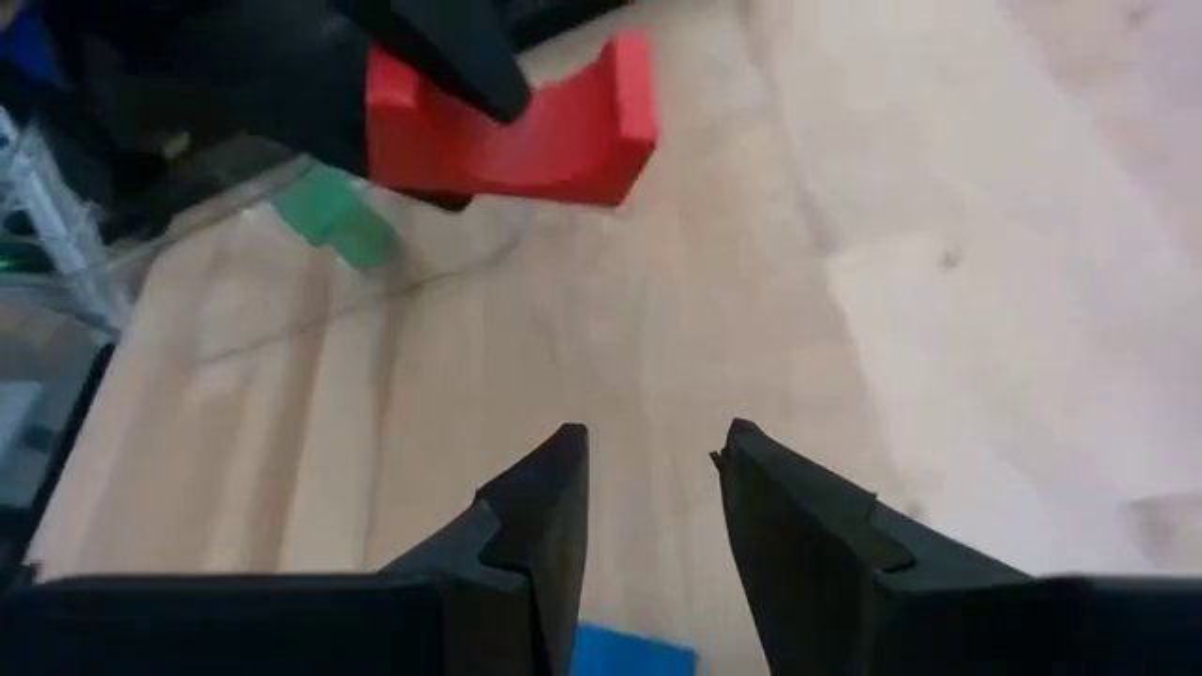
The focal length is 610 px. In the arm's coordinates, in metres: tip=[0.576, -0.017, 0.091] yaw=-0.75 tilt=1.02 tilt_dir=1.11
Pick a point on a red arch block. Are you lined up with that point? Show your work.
Red arch block: at (570, 156)
Going straight down, the gripper lands at: (771, 560)
Offset right in the picture ≈ -0.013 m
Offset up in the picture ≈ 0.063 m
Picture right, in the arm's axes = (cos(yaw), sin(yaw)) = (cos(-0.75), sin(-0.75)) = (0.732, -0.682)
Picture up, in the arm's axes = (-sin(yaw), cos(yaw)) = (0.682, 0.732)
Move = offset right · picture right + offset up · picture up = -0.013 · (0.732, -0.682) + 0.063 · (0.682, 0.732) = (0.033, 0.055) m
Target = tip + move = (0.576, -0.017) + (0.033, 0.055) = (0.609, 0.038) m
Length of the move = √(0.033² + 0.055²) = 0.064 m
Lined up (within 0.02 m)? 0.064 ≥ 0.02, so no
